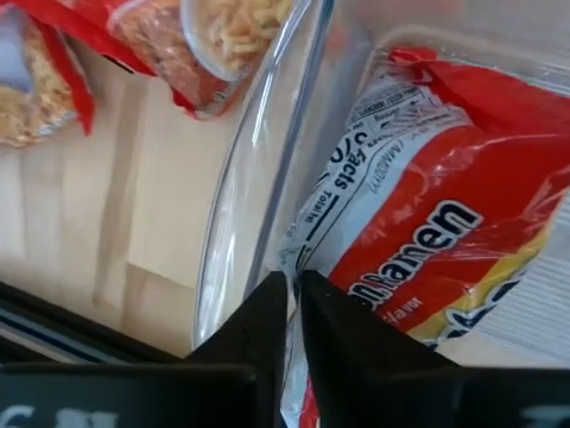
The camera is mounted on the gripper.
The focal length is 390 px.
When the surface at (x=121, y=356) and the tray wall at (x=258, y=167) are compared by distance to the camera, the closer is the tray wall at (x=258, y=167).
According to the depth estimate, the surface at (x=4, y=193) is 9.1 inches from the camera.
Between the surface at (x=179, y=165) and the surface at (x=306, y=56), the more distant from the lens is the surface at (x=179, y=165).
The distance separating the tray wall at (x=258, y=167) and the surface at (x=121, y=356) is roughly 6.2 inches.
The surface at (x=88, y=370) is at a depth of 1.3 inches.
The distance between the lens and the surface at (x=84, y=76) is 7.1 inches.
